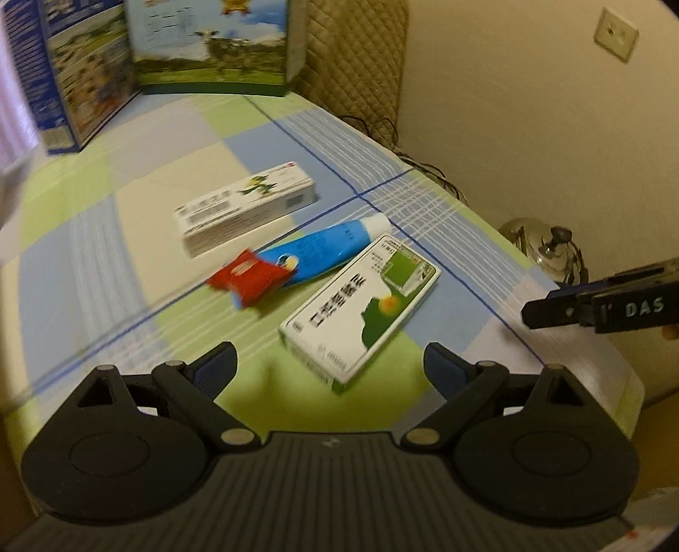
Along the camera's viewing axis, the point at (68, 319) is 20.1 cm out.
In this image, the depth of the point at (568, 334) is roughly 23.2 cm.
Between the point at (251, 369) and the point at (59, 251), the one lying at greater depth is the point at (59, 251).
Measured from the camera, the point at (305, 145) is 35.3 cm away.
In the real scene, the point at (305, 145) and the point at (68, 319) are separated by 31.2 cm, point to point.
